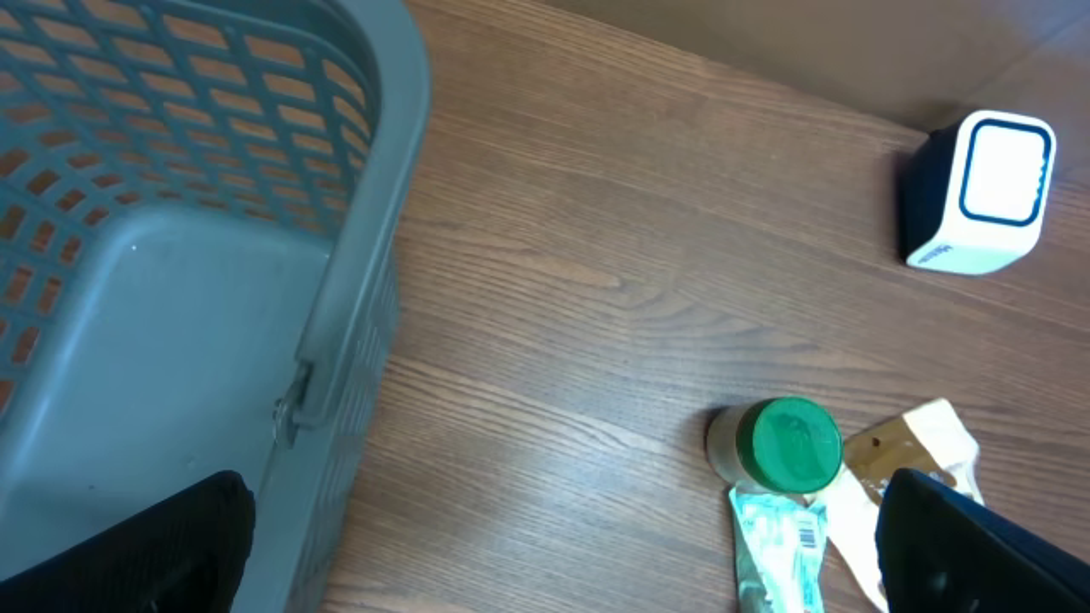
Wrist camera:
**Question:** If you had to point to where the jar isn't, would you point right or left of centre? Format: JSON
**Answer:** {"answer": "left"}

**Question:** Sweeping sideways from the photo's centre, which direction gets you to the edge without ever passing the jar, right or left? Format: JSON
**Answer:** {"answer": "left"}

